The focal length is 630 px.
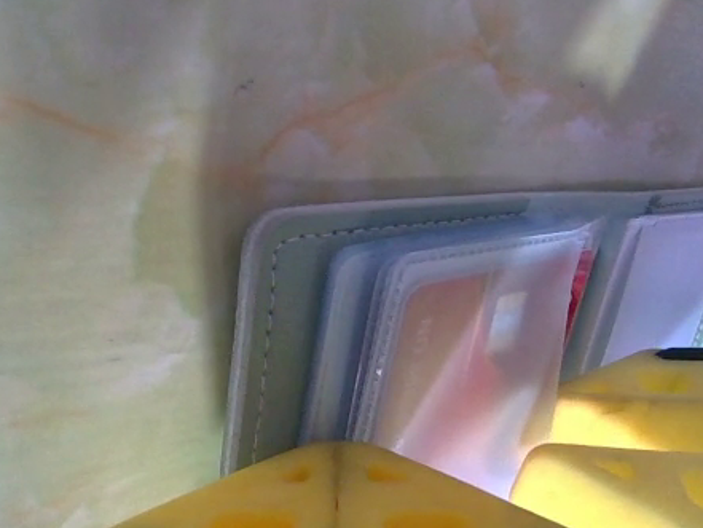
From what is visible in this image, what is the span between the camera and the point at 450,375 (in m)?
0.10

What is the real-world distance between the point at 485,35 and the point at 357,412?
2.35 inches

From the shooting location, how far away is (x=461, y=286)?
0.318 ft

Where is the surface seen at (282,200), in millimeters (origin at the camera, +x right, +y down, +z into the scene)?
(-9, -8, 82)

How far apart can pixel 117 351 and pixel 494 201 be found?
6.7cm

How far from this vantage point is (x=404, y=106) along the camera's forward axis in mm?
89

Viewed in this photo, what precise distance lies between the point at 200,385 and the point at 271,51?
0.04 metres

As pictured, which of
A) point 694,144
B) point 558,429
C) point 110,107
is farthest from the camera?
point 694,144

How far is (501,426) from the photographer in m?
0.12

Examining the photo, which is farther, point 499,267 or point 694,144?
point 694,144

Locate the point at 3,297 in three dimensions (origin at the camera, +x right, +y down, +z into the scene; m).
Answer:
(-0.036, 0.003, 0.064)

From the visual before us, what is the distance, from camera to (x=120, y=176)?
0.219 ft

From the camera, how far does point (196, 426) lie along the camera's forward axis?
86 mm

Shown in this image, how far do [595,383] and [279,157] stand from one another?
0.283ft

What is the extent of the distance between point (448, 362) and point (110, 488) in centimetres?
5.3

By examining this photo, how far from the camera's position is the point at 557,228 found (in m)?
0.11

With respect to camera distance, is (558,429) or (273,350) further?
(558,429)

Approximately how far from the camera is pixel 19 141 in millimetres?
59

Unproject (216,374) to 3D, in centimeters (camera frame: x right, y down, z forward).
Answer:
(-1.8, 1.5, 8.5)

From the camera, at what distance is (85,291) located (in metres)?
0.07

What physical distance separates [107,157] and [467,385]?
70 millimetres

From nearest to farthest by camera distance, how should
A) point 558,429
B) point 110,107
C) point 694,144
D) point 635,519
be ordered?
point 110,107 < point 635,519 < point 558,429 < point 694,144

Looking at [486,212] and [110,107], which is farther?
[486,212]
